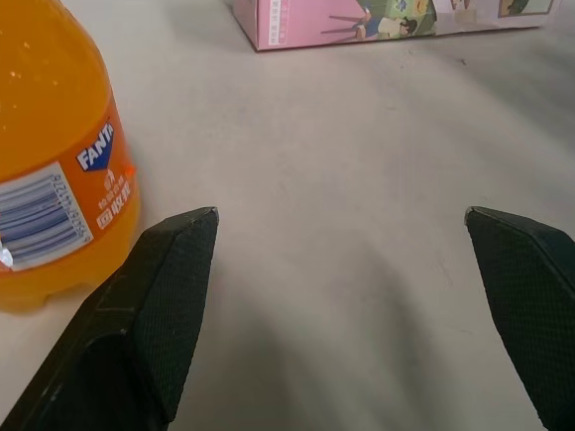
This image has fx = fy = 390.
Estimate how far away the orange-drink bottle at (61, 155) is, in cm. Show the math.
Actual size ≈ 8.0 cm
Endpoints: (61, 5), (61, 289)
Size in pixels = 289 - 5 = 284 px
Depth = focal length * actual size / size in pixels = 390 * 8.0 / 284 = 11.0 cm
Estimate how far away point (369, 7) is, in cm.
25.3
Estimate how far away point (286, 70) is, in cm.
23.8
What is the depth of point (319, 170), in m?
0.180
